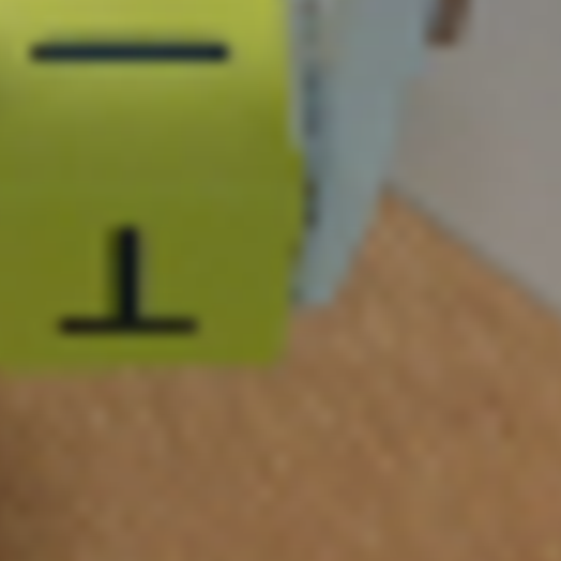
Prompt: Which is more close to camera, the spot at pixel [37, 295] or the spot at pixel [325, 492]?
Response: the spot at pixel [37, 295]

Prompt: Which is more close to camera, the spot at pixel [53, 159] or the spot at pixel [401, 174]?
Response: the spot at pixel [53, 159]

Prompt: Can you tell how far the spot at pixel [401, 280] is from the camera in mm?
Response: 443 millimetres

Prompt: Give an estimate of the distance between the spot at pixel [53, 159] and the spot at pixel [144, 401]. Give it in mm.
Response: 240 millimetres

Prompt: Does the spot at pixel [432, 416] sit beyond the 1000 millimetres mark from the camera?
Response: no

